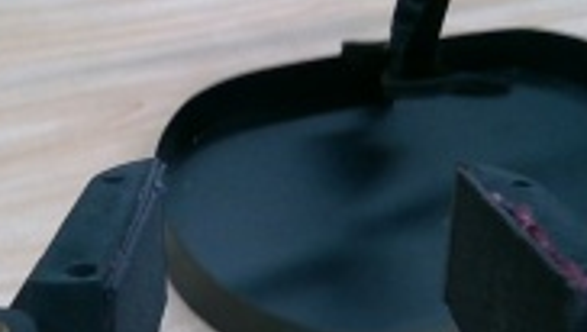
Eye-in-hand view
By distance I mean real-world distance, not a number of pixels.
Q1. The spot at (x=440, y=262) from the spot at (x=37, y=111), distance?
A1. Around 20.6 centimeters

Q2. From where the camera sits, does the spot at (x=520, y=8) lie nearer than the spot at (x=440, y=262)?
A2. No

Q3. Measure how far the spot at (x=520, y=8) and the spot at (x=285, y=320) are from each other.
A3. Around 33.7 centimeters

Q4. Which is nearest the camera out of the spot at (x=546, y=8) and the spot at (x=285, y=320)?
A4. The spot at (x=285, y=320)

Q5. What is the distance between the camera and the spot at (x=369, y=301)?
A5. Around 29.1 centimeters

Q6. Camera-to-spot at (x=514, y=136) range?
A6. Around 38.6 centimeters

Q7. Estimate how far from the lens the spot at (x=37, y=111) is.
A7. Around 34.0 centimeters

